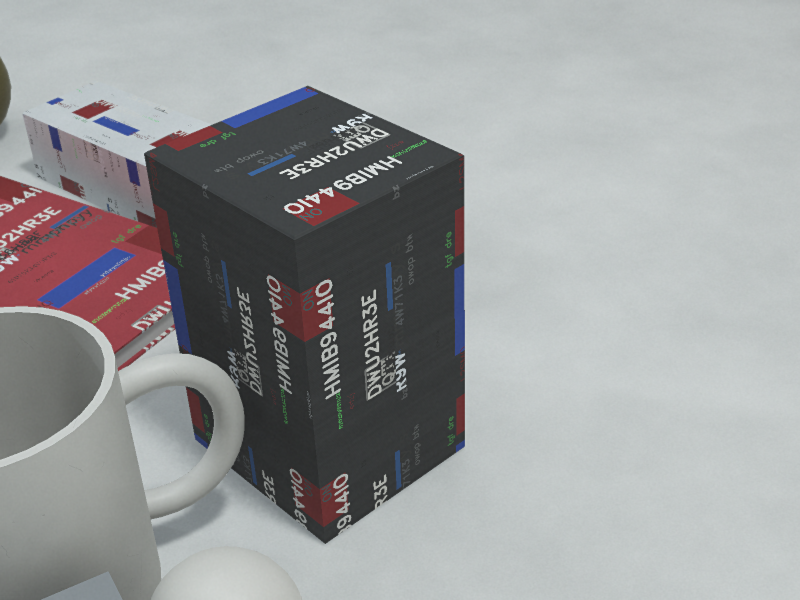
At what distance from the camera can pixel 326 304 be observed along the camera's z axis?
1.129 ft

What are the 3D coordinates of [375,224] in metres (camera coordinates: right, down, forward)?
(-0.007, -0.022, 0.345)

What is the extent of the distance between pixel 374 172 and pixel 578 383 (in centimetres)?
15.0

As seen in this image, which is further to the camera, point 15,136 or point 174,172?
point 15,136

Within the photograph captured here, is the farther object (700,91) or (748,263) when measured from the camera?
(700,91)

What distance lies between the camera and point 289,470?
1.277 feet

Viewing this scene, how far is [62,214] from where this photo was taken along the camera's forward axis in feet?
1.84

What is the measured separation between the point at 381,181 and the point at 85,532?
0.13m

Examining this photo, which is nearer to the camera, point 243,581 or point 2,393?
point 243,581

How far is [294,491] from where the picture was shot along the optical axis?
0.39 meters

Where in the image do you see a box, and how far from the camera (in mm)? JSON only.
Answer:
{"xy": [320, 297], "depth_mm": 341}

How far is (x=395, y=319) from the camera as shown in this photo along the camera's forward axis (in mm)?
370

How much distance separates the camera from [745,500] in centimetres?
40.4

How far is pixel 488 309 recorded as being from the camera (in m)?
0.50

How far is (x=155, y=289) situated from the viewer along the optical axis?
1.654 feet

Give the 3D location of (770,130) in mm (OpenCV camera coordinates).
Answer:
(200, -91, 629)

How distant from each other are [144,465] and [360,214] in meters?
0.15
